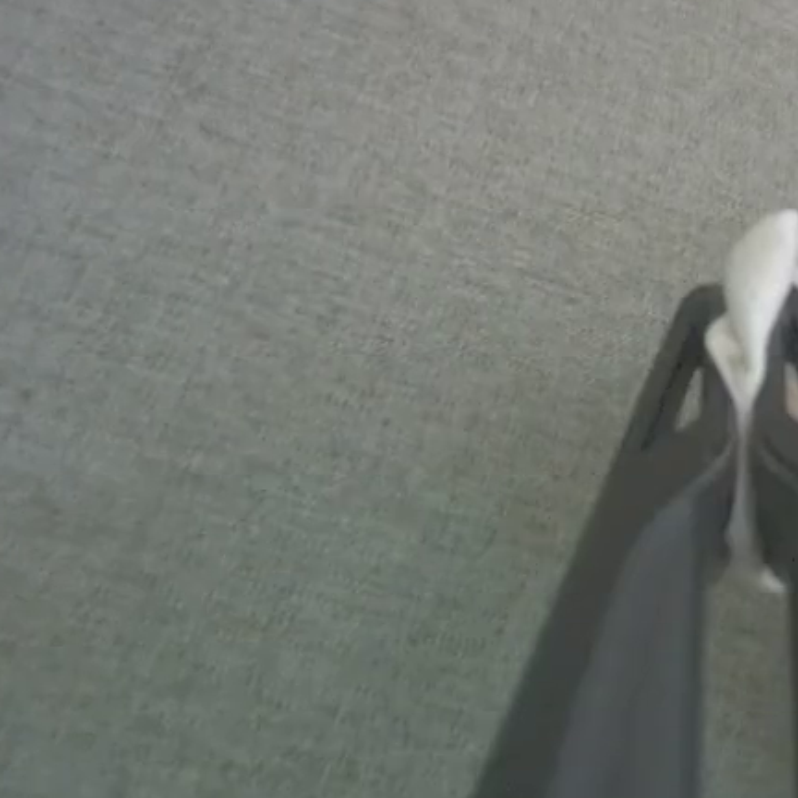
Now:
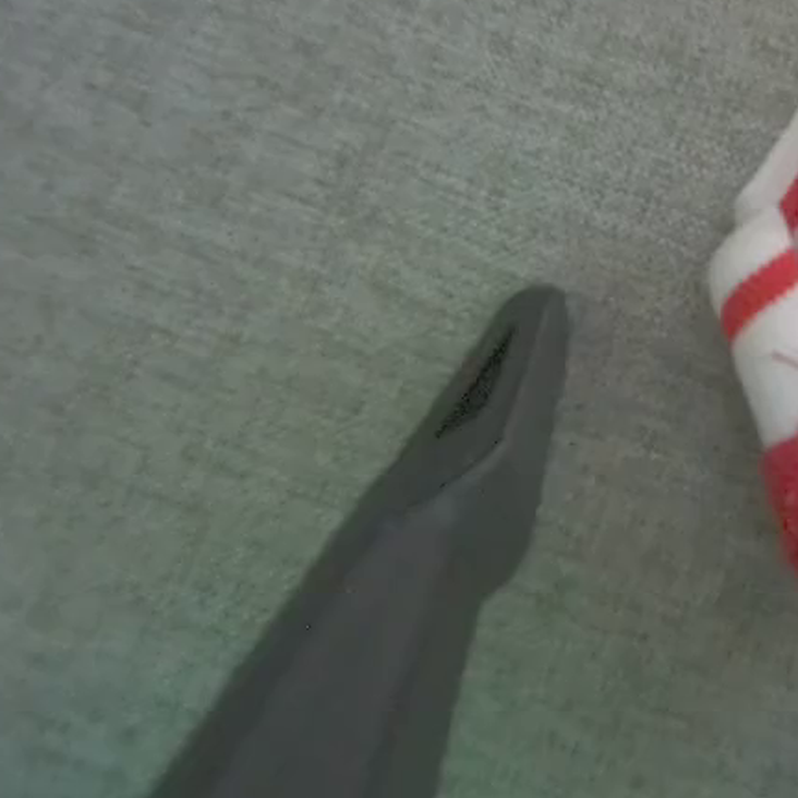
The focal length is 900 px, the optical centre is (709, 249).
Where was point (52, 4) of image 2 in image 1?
out of view
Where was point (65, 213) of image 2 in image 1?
out of view
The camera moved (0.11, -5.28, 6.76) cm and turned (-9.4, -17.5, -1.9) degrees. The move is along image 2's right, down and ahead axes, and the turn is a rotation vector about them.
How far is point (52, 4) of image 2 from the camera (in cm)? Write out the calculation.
In image 1: out of view, so can't triangulate
Depth by eye ~ 10.2 cm
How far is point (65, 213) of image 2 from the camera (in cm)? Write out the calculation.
In image 1: out of view, so can't triangulate
Depth by eye ~ 9.7 cm
